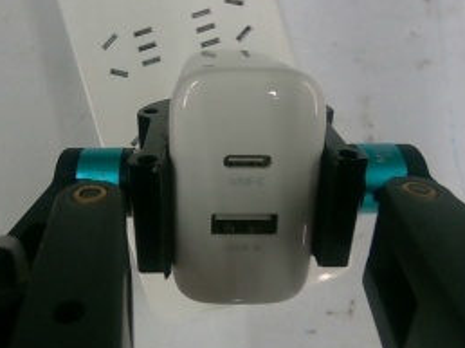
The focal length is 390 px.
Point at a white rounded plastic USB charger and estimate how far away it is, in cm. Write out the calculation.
Location: (244, 174)
Edge pixels: (175, 177), (318, 177)
Size in pixels = 318 - 175 = 143 px
Physical size ≈ 3.3 cm
Depth = focal length * physical size / size in pixels = 390 * 3.3 / 143 = 9.0 cm
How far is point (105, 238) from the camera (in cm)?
6.4
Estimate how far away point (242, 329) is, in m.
0.187
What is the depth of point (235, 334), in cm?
18.7
